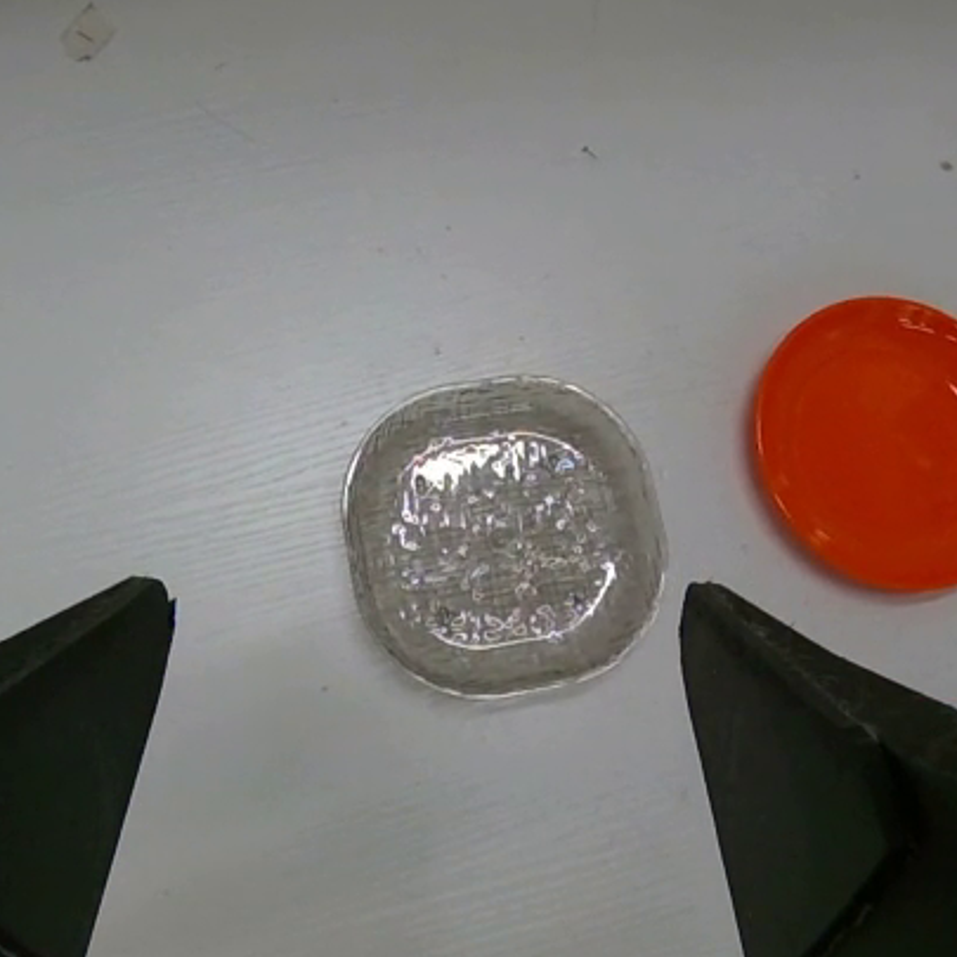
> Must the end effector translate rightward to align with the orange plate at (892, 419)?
Yes.
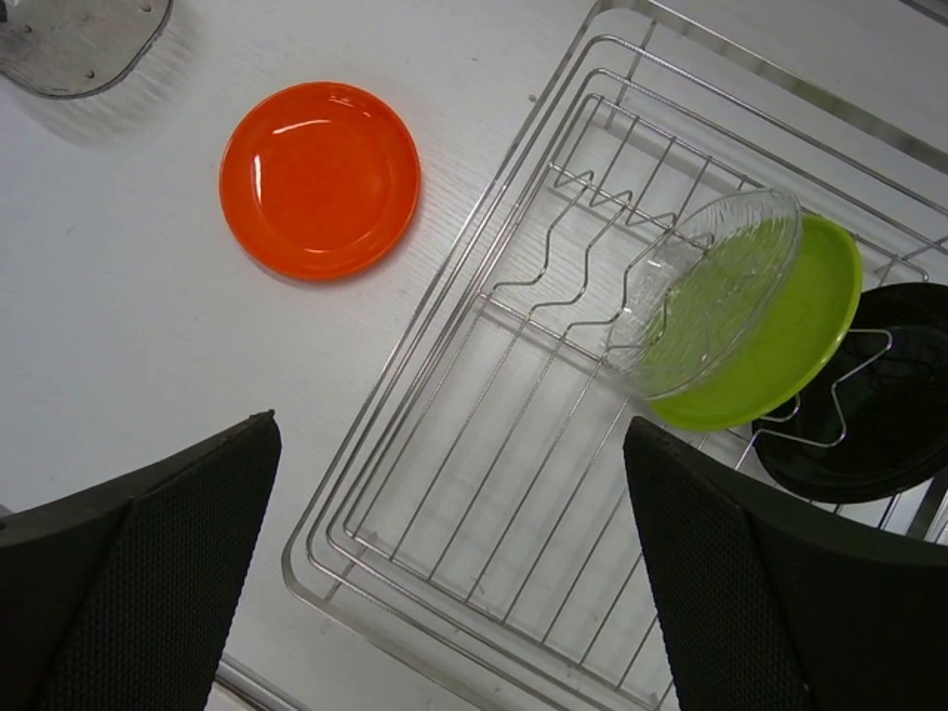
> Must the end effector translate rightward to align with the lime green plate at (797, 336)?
Yes.
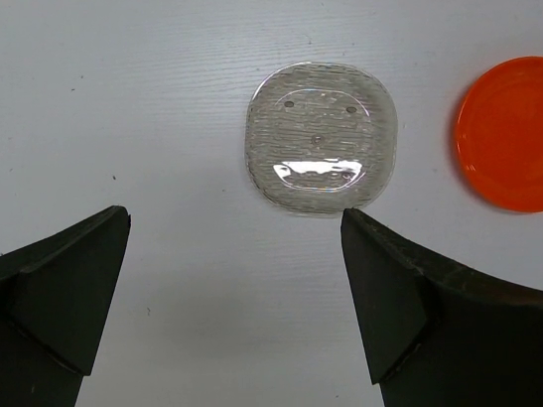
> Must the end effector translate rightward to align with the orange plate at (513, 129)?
Yes.
